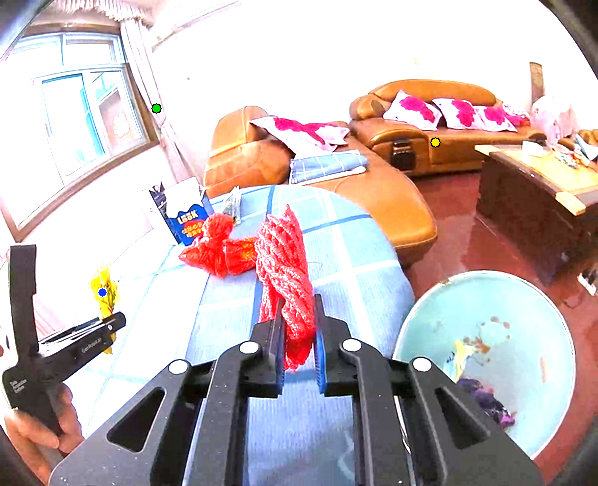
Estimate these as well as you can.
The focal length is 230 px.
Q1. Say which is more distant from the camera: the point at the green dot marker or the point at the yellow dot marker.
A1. point at the green dot marker

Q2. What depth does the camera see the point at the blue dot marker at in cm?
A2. 19.4

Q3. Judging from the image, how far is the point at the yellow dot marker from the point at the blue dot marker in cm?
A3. 197.1

